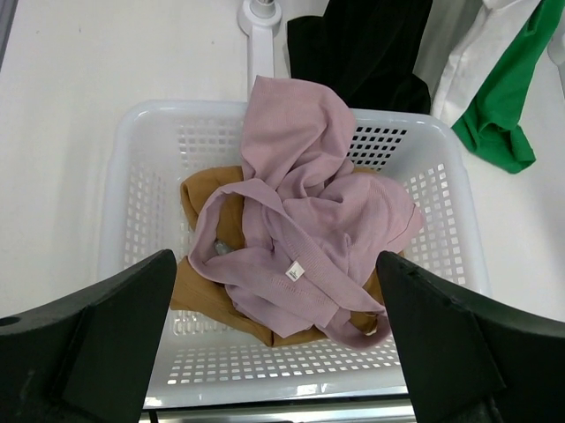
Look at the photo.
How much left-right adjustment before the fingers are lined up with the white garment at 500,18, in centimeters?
It's 22.8 centimeters to the right.

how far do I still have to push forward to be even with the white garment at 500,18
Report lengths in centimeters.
Approximately 30.9 centimeters.

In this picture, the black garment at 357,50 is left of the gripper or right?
The black garment at 357,50? right.

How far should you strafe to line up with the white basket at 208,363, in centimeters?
Just about 6.8 centimeters to the left.

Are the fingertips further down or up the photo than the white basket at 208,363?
The fingertips are further up in the photo.

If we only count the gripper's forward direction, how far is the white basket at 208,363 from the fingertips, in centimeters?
1.9 centimeters or so.

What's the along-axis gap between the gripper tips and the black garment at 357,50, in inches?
Around 12.1 inches forward.

